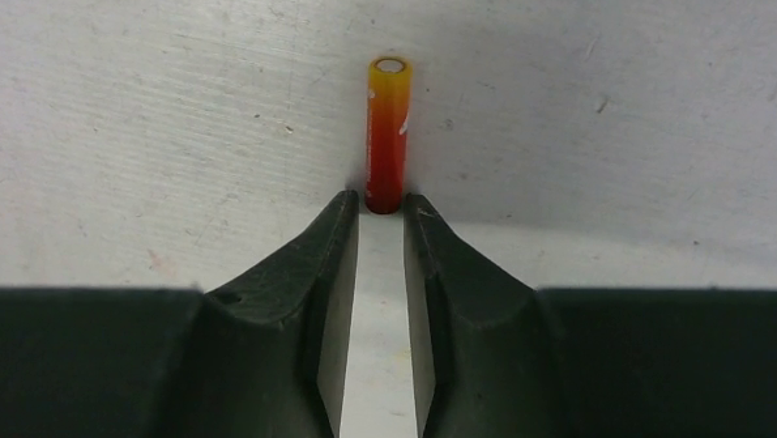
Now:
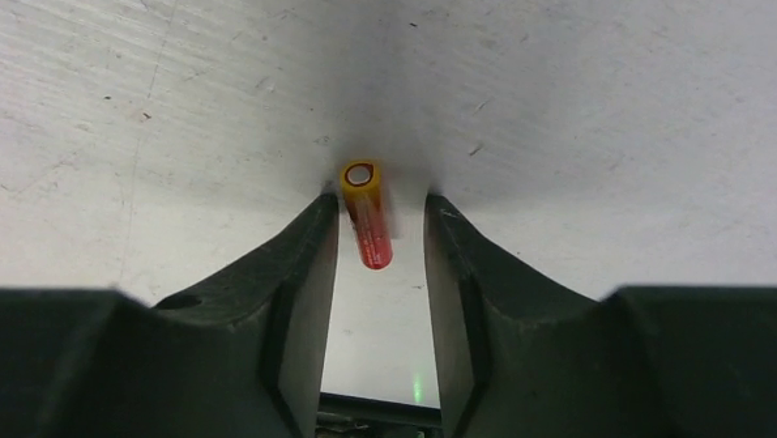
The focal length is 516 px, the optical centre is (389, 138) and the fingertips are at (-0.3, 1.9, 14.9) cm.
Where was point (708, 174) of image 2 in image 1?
out of view
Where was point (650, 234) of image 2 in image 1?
out of view
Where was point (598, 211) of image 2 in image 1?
out of view
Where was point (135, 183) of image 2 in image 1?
[288, 209]
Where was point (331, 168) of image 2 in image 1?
[459, 156]
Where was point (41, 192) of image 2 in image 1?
[215, 233]
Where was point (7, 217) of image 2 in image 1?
[192, 267]
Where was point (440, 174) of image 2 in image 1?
[571, 144]
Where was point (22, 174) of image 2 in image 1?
[200, 215]
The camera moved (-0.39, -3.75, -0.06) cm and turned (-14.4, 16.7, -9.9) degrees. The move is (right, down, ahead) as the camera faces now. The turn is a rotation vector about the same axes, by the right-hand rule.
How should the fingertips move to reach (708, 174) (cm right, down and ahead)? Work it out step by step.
Match in image 1: out of view, so can't triangulate
Depth ≈ 14.0 cm
Right of the camera = (x - centre x) × depth / focal length = (708 - 389) × 14.0 / 516 = 8.7 cm
Down from the camera = (y - centre y) × depth / focal length = (174 - 138) × 14.0 / 516 = 1.0 cm
From the fingertips = (right, down, depth) - fingertips = (8.7, 1.0, 14.0) - (-0.3, 1.9, 14.9) = (9.0, -0.9, -0.9) cm
Would closing now pinch that exact spot? no
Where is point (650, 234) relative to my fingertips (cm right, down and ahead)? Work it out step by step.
Match in image 1: out of view, so can't triangulate
Depth ≈ 16.4 cm
Right of the camera = (x - centre x) × depth / focal length = (650 - 389) × 16.4 / 516 = 8.3 cm
Down from the camera = (y - centre y) × depth / focal length = (234 - 138) × 16.4 / 516 = 3.1 cm
From the fingertips = (right, down, depth) - fingertips = (8.3, 3.1, 16.4) - (-0.3, 1.9, 14.9) = (8.6, 1.2, 1.5) cm
Would closing now pinch that exact spot? no
